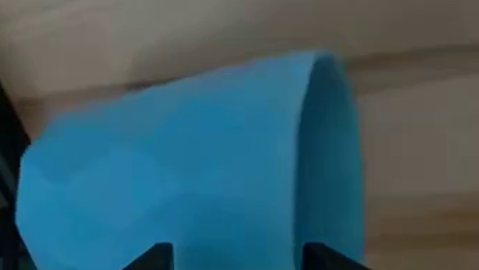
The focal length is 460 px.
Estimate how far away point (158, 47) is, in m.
0.175
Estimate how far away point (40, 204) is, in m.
0.150
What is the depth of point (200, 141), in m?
0.114
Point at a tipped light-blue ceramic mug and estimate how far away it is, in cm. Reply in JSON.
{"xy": [200, 198], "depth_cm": 11.2}
